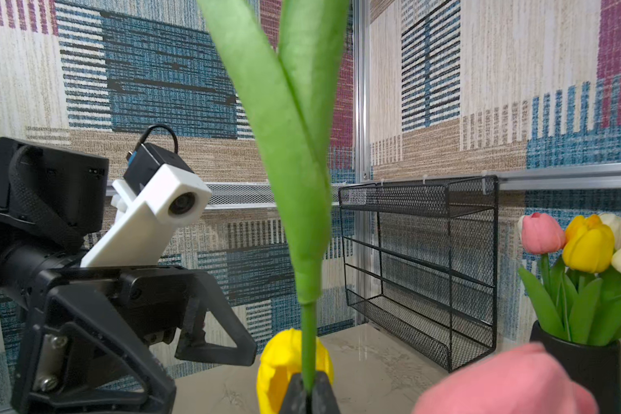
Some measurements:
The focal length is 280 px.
Answer down or up: on screen, which way is the black vase from the yellow tulip near (x=588, y=252)? -> down
Do your fingertips sit left of the black vase? -> Yep
Assuming the fingertips can cover 50cm in a straight line, is the pink tulip near (x=541, y=233) too far for them to reach? -> Nope
As seen in the picture, which way should the gripper move horizontally to make room between itself and the yellow tulip near (x=588, y=252)? -> left
Is 30cm of forward travel too little to carry the fingertips to the point where they line up with the yellow tulip near (x=588, y=252)? -> Nope
